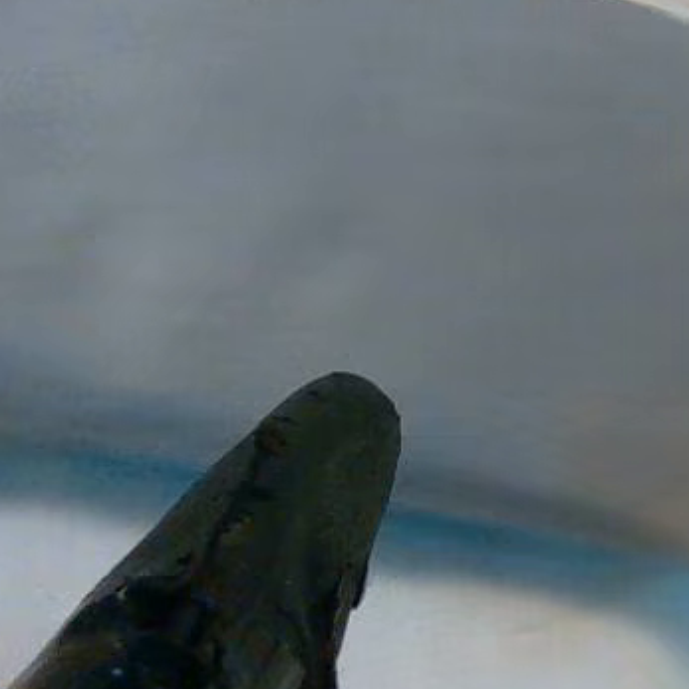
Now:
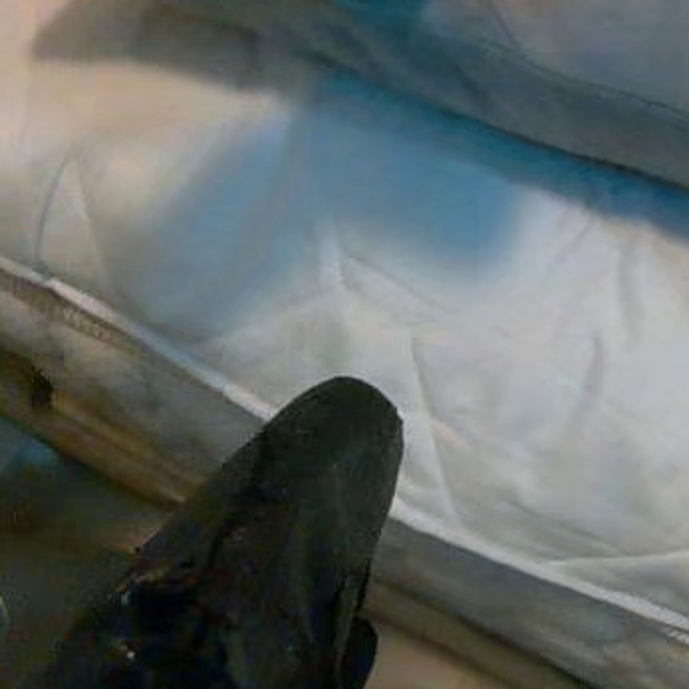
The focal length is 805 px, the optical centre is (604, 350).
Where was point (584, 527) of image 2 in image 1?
out of view
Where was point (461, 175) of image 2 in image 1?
hidden
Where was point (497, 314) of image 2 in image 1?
out of view
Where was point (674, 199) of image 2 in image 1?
[484, 549]
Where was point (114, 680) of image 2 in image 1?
on the gripper
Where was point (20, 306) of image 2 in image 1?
out of view
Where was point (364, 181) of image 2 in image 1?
hidden
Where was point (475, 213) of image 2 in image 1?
hidden
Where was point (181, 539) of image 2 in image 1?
on the gripper
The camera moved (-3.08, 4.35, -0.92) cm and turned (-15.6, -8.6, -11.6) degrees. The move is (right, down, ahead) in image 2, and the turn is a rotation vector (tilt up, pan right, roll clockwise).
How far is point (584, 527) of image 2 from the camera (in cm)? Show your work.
Match in image 1: out of view, so can't triangulate
Depth ≈ 29.9 cm
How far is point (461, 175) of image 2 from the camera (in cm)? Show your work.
Match in image 1: hidden, so can't triangulate
Depth ≈ 31.7 cm
